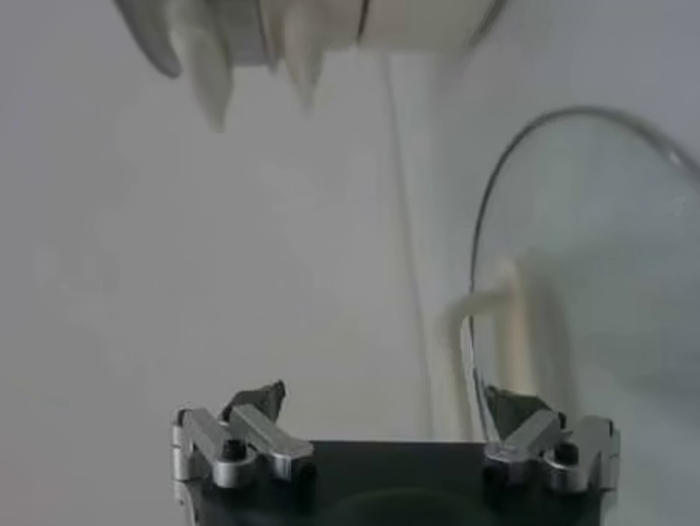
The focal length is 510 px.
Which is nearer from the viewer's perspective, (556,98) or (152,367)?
(556,98)

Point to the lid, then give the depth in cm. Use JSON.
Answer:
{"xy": [639, 324], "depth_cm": 22.6}

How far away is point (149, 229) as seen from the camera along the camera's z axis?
0.620 metres

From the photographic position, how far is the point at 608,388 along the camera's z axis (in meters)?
0.253

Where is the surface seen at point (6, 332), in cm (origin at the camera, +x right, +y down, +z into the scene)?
(-39.6, 8.0, 59.0)

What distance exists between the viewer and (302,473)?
151 millimetres

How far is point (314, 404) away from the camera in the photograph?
60.9 centimetres

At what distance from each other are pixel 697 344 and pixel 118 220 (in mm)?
602

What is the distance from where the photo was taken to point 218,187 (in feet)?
2.080

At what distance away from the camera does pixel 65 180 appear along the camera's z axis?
2.034 feet

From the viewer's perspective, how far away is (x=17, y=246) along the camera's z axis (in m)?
0.604

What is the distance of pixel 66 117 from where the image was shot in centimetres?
63.1

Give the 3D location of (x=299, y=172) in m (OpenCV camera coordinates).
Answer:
(-0.064, -0.115, 0.646)

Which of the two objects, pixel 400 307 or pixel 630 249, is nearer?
pixel 630 249

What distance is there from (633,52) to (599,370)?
15.5 centimetres

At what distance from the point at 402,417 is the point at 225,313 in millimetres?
250

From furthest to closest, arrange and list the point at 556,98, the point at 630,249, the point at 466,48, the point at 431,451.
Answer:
the point at 466,48
the point at 556,98
the point at 630,249
the point at 431,451

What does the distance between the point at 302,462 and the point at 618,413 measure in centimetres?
18.1
